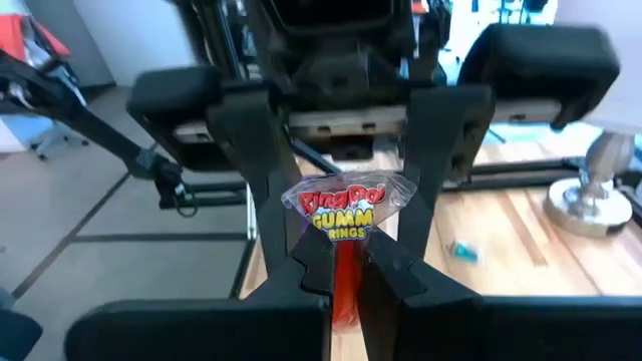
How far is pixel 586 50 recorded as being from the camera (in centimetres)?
10.6

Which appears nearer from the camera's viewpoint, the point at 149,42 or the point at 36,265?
the point at 36,265

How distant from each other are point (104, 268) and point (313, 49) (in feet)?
7.644

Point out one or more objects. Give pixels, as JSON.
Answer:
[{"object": "clear candy packet", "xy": [347, 216]}, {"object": "red ring", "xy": [347, 256]}]

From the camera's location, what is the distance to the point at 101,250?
2.106 meters

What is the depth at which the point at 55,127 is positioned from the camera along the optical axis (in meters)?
3.839

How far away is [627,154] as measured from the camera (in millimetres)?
521

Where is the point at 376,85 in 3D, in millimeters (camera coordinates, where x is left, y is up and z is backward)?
(-23, 39, -135)

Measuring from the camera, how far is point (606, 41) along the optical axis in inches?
4.21

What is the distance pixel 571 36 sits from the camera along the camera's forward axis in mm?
110

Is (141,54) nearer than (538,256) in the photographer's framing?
No

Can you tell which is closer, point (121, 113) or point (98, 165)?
point (98, 165)

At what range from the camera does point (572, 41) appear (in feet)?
0.355

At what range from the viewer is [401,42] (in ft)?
0.418

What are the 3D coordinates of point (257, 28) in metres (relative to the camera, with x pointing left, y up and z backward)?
(0.026, 0.062, -0.133)

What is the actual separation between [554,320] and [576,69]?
10.5 centimetres

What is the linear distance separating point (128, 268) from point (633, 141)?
2.249 metres

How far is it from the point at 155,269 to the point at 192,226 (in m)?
0.374
